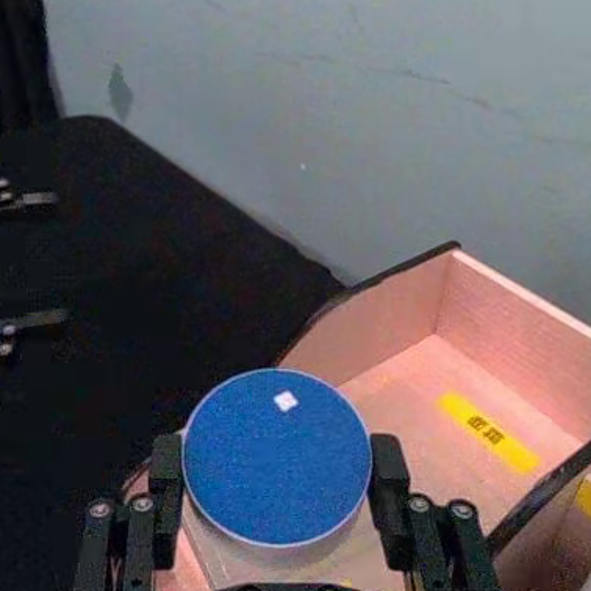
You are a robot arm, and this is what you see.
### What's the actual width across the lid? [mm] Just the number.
46

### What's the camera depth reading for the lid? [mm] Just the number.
151

